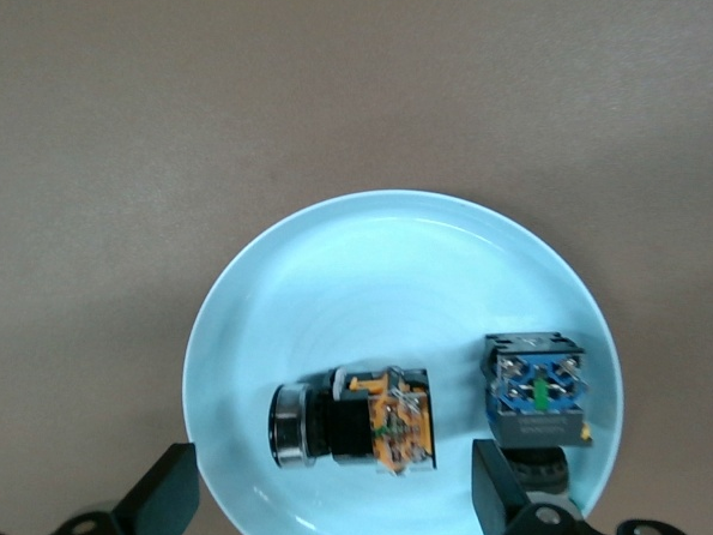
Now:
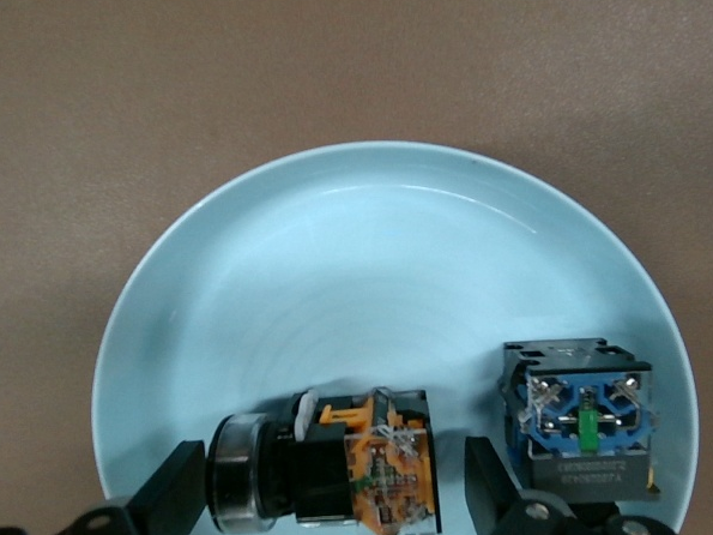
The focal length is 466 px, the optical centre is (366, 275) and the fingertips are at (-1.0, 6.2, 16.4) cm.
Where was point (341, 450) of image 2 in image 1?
[365, 407]
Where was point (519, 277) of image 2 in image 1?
[496, 287]
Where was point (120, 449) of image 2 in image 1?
[201, 408]
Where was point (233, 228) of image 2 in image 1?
[287, 248]
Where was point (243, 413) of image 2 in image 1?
[291, 383]
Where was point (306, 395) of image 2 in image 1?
[339, 370]
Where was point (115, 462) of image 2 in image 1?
[197, 418]
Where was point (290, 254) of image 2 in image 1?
[327, 268]
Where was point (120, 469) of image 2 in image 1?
[200, 423]
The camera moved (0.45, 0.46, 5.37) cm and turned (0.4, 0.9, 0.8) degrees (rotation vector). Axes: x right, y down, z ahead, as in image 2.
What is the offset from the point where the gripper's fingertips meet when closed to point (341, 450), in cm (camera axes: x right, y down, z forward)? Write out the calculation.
Same point in image 1: (365, 407)
Lens distortion: small
Corrected for the turn = (365, 407) rotated by (-0.4, -0.9, -0.8) degrees = (360, 411)
Shift in y = 411 - 450 = -39 px
Pixels from centre = 411 - 275 = 136 px
Depth = (focal length * move down - pixels from centre * move ahead) / shift = (466 * 0.46 - 136 * 5.37) / (-39) = (214.36 - 730.32) / (-39) = -515.96 / (-39) = 13.2 cm
Right of the camera = (x - centre x) * depth / focal length = (341 - 366) * 13.2 / 466 = -0.7 cm
Down from the camera = (y - centre y) * depth / focal length = (450 - 275) * 13.2 / 466 = 5.0 cm
Offset = (right, down, depth) - fingertips = (-0.7, 5.0, 13.2) - (-1.0, 6.2, 16.4) = (0.3, -1.2, -3.2) cm
Between the fingers? maybe
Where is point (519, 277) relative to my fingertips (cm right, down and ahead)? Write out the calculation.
Same point in image 1: (496, 287)
Lens distortion: small
Corrected for the turn = (496, 287) rotated by (-0.4, -0.9, -0.8) degrees = (488, 288)
Shift in x = 488 - 519 = -31 px
Pixels from centre = 488 - 366 = 122 px
Depth = (focal length * move right - pixels from centre * move ahead) / shift = (466 * 0.45 - 122 * 5.37) / (-31) = (209.7 - 655.14) / (-31) = -445.44 / (-31) = 14.4 cm
Right of the camera = (x - centre x) * depth / focal length = (519 - 366) * 14.4 / 466 = 4.7 cm
Down from the camera = (y - centre y) * depth / focal length = (277 - 275) * 14.4 / 466 = 0.1 cm
Offset = (right, down, depth) - fingertips = (4.7, 0.1, 14.4) - (-1.0, 6.2, 16.4) = (5.7, -6.1, -2.0) cm
Between the fingers? no
